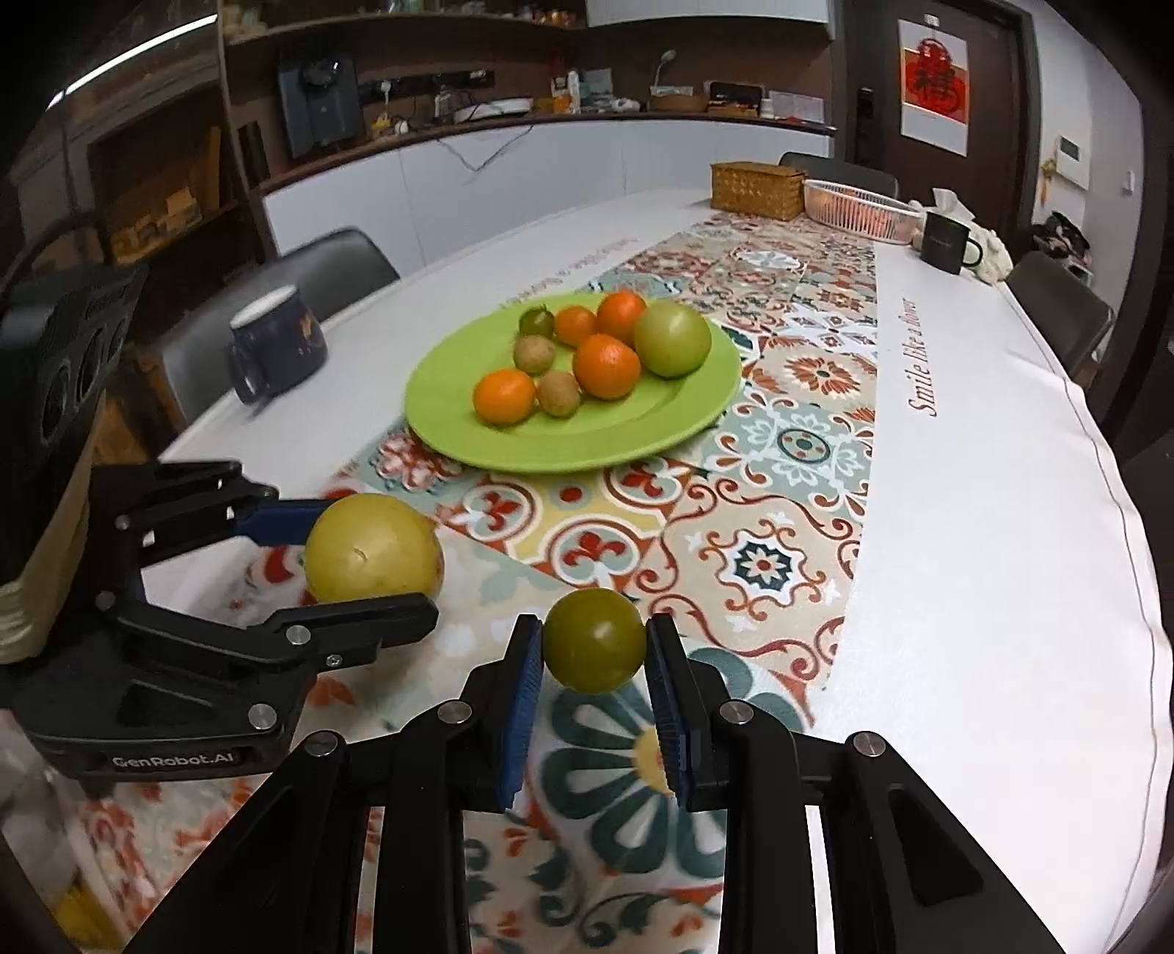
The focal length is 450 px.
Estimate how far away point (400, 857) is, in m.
0.04
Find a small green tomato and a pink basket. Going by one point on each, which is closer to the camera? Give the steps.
Small green tomato: pixel (595, 641), depth ≈ 10.8 cm
Pink basket: pixel (859, 210), depth ≈ 58.5 cm
Comparison: 10.8 < 58.5
Closer to the camera: small green tomato
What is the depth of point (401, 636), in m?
0.13
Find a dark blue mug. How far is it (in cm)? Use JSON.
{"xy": [279, 342], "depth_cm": 31.7}
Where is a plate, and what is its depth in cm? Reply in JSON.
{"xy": [661, 434], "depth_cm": 22.1}
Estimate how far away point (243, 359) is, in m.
0.30
